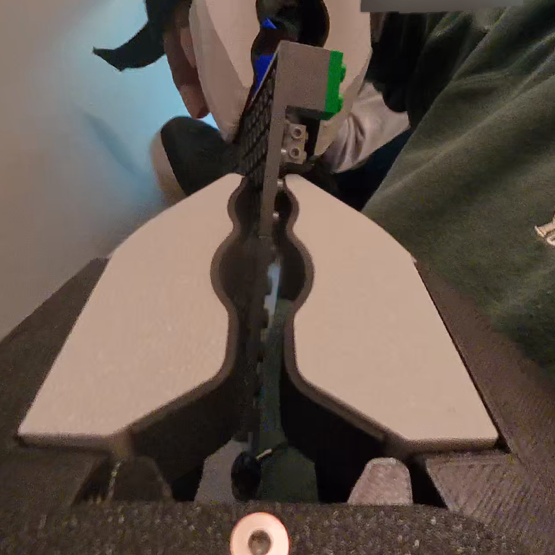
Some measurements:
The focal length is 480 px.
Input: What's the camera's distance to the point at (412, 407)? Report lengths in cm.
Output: Roughly 7.1 cm
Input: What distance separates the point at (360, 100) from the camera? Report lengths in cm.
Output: Roughly 100.2 cm
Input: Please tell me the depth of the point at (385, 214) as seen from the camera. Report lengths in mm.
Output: Roughly 286 mm
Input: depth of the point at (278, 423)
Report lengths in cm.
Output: Roughly 23.6 cm
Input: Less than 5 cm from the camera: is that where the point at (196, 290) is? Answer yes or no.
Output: No
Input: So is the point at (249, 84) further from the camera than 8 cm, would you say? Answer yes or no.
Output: Yes
